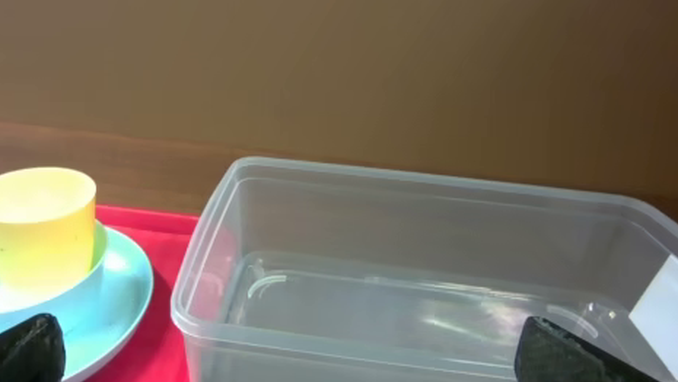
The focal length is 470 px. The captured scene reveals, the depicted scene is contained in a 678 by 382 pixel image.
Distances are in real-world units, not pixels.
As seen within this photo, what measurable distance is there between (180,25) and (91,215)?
13.00 inches

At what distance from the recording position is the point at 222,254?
0.299 m

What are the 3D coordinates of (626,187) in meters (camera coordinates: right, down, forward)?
(0.347, -0.006, 0.610)

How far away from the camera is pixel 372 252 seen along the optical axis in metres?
0.391

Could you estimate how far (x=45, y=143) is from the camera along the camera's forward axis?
567mm

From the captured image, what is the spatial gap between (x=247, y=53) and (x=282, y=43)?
4.5cm

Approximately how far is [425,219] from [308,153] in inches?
10.80

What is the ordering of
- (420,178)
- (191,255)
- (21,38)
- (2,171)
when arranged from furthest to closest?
1. (21,38)
2. (2,171)
3. (420,178)
4. (191,255)

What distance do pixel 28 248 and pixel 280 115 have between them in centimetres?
36.5

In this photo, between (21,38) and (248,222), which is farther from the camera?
(21,38)

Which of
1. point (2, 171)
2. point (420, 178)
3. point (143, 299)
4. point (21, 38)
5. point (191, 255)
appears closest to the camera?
point (191, 255)

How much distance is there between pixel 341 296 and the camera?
1.257 feet

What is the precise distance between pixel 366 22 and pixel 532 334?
48.8cm

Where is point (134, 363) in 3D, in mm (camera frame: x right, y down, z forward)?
(-132, 111, 298)

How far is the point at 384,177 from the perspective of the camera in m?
0.358

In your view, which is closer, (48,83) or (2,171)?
(2,171)

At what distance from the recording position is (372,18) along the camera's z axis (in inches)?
20.84

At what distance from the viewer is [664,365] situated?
343 mm

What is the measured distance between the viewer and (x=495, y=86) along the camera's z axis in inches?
22.03

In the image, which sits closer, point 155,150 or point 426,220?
point 426,220

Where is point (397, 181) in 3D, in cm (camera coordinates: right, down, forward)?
(4.2, -0.7, 35.8)

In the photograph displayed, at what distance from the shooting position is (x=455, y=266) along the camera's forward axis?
39.6 centimetres

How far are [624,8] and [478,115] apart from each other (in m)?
0.179
